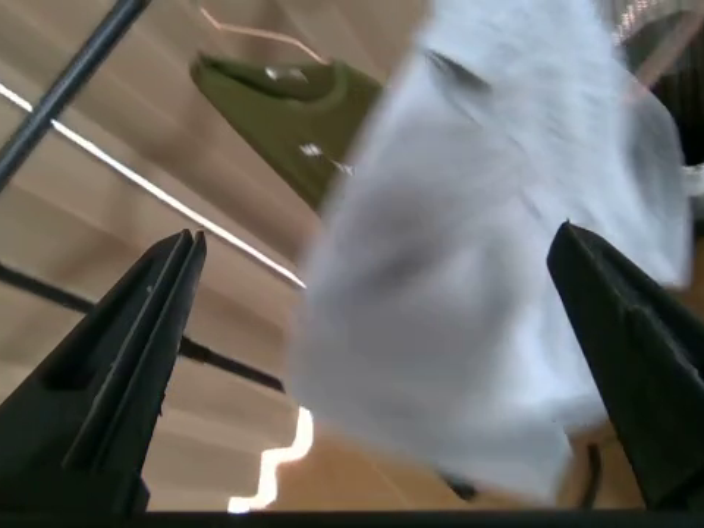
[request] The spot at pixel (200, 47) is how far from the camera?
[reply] 72.3 cm
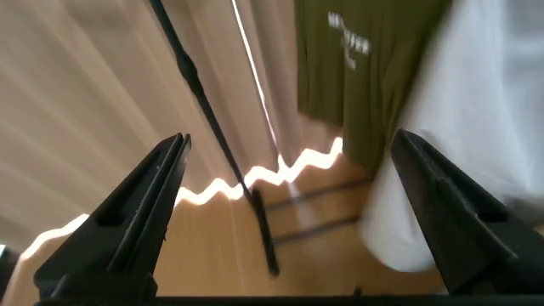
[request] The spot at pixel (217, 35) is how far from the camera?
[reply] 76.5 cm
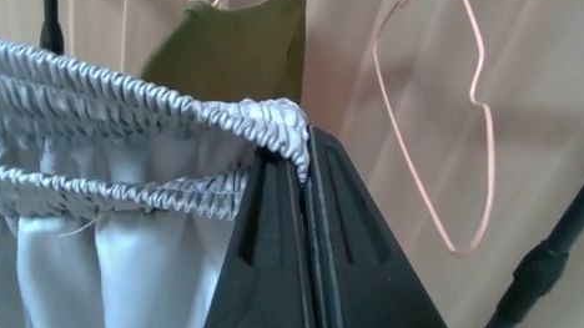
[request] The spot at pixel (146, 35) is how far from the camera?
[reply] 71.0 cm
